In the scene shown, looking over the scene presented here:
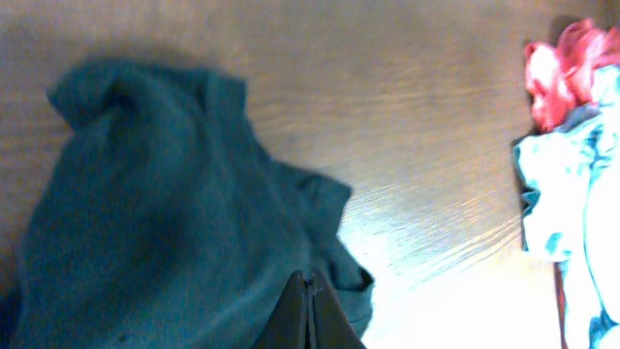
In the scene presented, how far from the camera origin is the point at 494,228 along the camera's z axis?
336 mm

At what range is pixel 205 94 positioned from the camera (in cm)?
16.3

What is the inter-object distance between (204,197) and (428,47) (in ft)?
0.74

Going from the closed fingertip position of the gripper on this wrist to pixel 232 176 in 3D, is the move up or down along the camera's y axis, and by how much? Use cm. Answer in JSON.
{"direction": "up", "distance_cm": 3.3}

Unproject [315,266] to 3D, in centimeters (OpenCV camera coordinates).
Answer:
(0.3, 5.9, 20.4)

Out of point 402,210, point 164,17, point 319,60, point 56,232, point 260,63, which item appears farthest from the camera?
point 402,210

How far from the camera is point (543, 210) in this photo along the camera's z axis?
1.303ft

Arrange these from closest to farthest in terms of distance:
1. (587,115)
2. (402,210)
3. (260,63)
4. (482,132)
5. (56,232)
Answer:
(56,232) < (260,63) < (402,210) < (482,132) < (587,115)

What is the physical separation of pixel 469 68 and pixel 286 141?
222 millimetres

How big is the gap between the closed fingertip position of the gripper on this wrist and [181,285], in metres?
0.08

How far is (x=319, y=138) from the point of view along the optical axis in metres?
0.21

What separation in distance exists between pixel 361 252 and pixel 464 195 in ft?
0.46

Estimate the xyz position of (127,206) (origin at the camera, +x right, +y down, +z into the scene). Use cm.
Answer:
(-8.4, 1.4, 14.3)

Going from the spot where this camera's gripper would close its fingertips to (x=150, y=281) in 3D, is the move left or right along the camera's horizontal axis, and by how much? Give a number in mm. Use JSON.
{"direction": "left", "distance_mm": 72}

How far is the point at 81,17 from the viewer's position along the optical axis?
0.14 metres

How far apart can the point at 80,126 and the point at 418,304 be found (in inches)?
10.34

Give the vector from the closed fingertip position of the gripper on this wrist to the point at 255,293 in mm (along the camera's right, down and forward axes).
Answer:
(-30, 32, 80)

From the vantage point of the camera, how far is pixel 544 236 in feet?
1.33

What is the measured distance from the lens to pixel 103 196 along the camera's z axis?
0.14 metres

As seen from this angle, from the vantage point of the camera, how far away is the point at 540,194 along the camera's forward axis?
379 millimetres

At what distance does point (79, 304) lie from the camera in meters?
0.13

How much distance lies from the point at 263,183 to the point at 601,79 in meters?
0.53

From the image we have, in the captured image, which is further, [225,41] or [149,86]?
[225,41]

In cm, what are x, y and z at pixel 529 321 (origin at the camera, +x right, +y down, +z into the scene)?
(27.2, 18.2, 38.8)

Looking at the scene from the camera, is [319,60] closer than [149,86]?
No

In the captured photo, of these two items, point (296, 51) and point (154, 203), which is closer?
point (154, 203)

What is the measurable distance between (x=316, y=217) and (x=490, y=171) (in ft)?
0.74
